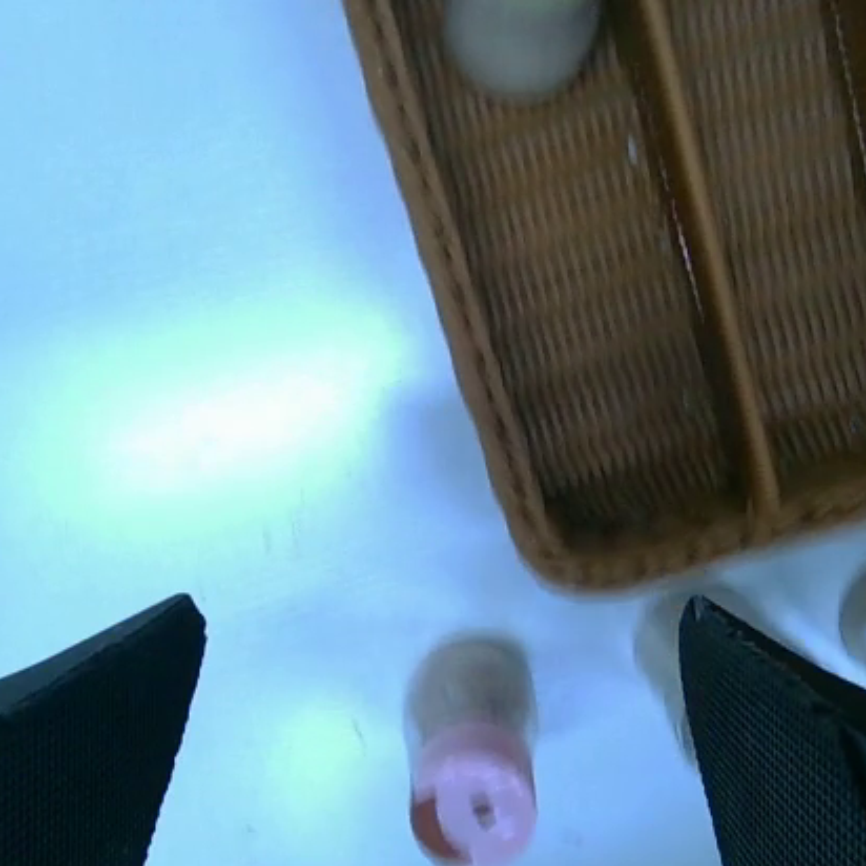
(1) Along the approach direction, how far is the wicker tray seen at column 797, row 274 past the fingertips? [centimetres] No need to be exact. Answer in JSON.
Solution: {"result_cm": 23}
(2) Tool tip moves 3.6 cm along its heading. Still short of the bottle seen at column 471, row 694 afterwards? Answer in JSON.
Solution: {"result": true}
(3) Test item: indicate whether the wicker tray is located left or right of the gripper. Answer in JSON.
Solution: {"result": "right"}
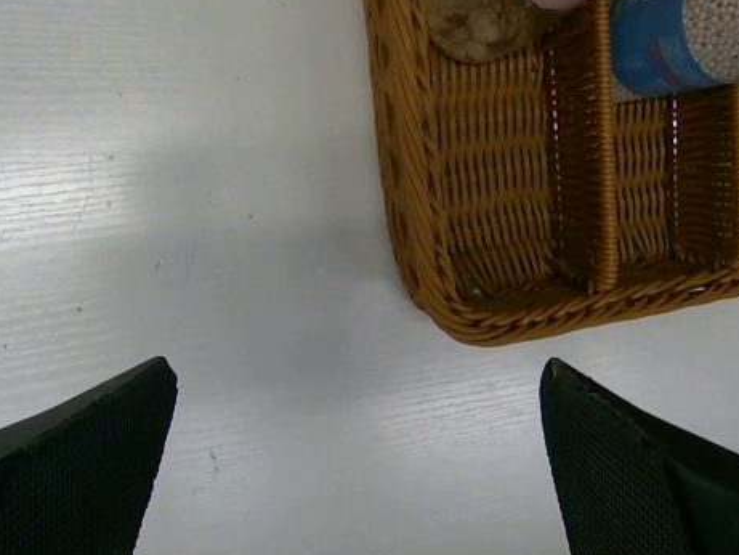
(4) Along the approach direction, how far is the wicker tray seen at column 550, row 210 past the fingertips? [centimetres] No need to be exact. Answer in JSON.
Solution: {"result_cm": 18}
(5) Test item: indicate whether the wicker tray is located left or right of the gripper. Answer in JSON.
Solution: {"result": "right"}
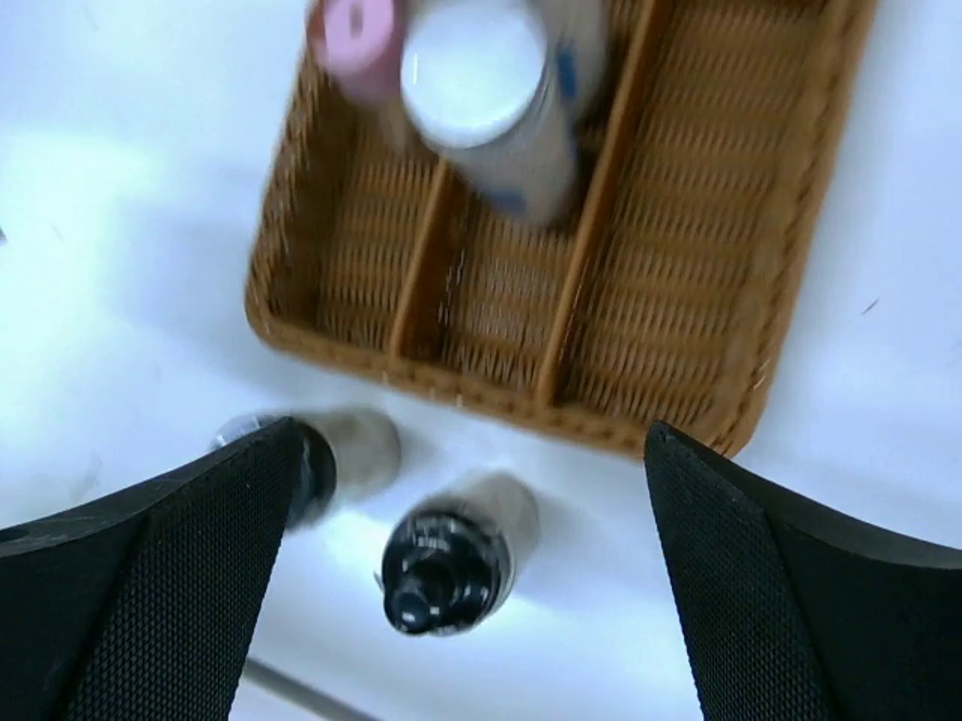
(6) Along the approach direction, how far is the wicker tray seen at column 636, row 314 past the fingertips? [centimetres] No need to be exact. Answer in JSON.
Solution: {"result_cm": 16}
(7) Test item: indicate whether the wicker tray is located left or right of the gripper. Answer in JSON.
Solution: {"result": "right"}
